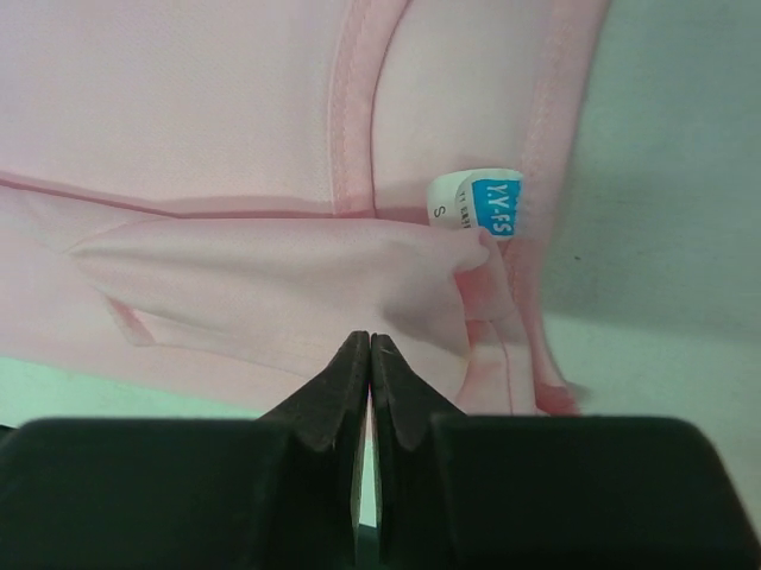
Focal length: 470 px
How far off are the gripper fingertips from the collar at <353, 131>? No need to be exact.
0.07 meters
